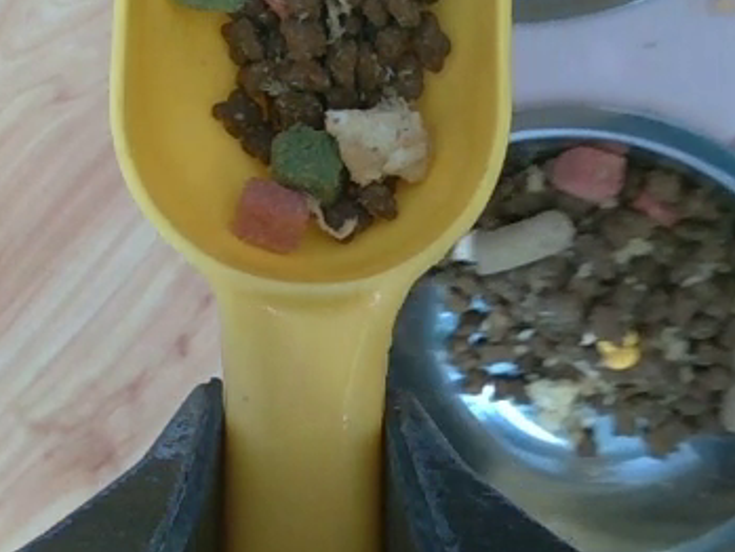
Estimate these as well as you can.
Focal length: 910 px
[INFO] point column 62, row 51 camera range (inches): 12
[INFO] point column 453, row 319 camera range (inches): 11
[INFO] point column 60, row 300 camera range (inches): 14
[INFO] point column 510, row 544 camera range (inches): 3
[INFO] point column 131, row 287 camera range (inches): 13
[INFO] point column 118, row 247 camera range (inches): 13
